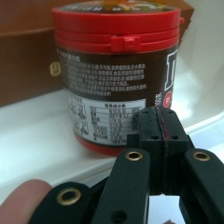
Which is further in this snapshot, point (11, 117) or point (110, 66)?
point (11, 117)

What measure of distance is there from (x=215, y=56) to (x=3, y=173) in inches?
7.31

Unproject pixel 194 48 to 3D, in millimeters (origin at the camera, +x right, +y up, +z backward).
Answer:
(83, 63, -194)

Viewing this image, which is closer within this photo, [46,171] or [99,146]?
[99,146]

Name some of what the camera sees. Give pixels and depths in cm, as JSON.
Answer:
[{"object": "candy jar", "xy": [117, 70], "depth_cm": 10.1}]

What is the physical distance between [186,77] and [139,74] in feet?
0.412

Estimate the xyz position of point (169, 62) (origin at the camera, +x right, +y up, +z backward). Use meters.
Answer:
(0.026, 0.022, -0.091)

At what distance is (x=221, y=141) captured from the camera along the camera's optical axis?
164 millimetres

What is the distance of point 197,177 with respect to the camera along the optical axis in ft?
0.193

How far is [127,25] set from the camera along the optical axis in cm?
7.6

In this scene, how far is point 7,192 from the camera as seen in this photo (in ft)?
0.396

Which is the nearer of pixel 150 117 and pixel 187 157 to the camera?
pixel 187 157

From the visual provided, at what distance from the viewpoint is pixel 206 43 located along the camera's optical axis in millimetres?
180

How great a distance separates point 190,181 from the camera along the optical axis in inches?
2.53

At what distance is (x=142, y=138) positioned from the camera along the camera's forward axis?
0.077 metres

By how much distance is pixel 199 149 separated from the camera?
2.83 inches

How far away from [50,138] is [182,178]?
98 mm
